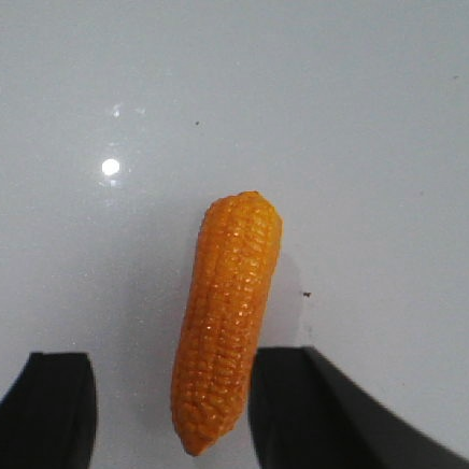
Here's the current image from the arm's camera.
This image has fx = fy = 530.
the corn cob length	134 mm
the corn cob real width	37 mm
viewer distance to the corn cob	267 mm
